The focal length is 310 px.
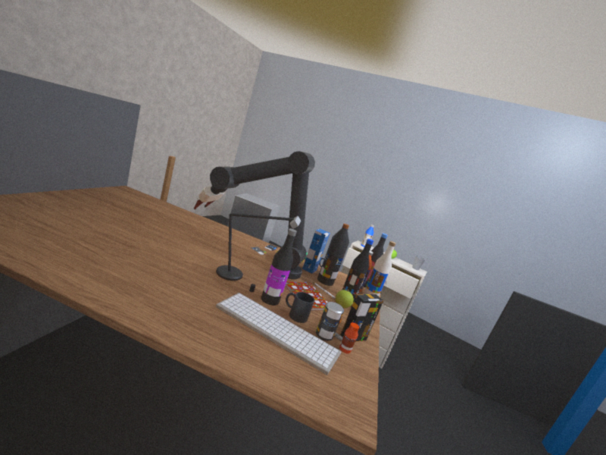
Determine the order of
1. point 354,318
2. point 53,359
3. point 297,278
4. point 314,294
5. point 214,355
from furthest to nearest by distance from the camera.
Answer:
point 53,359 → point 297,278 → point 314,294 → point 354,318 → point 214,355

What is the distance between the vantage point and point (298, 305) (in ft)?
3.729

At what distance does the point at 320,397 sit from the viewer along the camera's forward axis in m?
0.839

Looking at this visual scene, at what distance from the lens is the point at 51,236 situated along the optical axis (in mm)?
1173

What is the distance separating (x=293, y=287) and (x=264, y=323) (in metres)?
0.347

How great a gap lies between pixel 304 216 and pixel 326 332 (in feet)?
1.828

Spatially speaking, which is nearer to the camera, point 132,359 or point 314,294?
point 314,294

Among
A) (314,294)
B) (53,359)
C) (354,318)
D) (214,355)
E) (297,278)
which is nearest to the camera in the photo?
(214,355)

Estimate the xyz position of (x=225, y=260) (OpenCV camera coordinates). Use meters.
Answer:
(-0.358, 0.152, 1.443)

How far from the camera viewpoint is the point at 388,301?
8.129ft

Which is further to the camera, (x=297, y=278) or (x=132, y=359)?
(x=132, y=359)

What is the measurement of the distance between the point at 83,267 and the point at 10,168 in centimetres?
72.4

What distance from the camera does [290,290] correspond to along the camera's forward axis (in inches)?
53.31

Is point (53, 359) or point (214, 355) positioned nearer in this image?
point (214, 355)

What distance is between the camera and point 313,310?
49.78 inches

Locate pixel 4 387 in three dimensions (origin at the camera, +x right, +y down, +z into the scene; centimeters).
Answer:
(-142.7, 76.5, 149.3)

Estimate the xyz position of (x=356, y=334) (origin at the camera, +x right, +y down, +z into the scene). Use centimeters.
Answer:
(17.9, 36.0, 105.0)

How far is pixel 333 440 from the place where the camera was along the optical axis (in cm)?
179.0

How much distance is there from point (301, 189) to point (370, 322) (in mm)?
635

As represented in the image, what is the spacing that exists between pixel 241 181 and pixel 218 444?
1.305 metres

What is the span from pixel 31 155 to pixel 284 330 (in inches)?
54.97

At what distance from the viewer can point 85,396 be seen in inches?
62.14

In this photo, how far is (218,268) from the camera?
4.288 ft
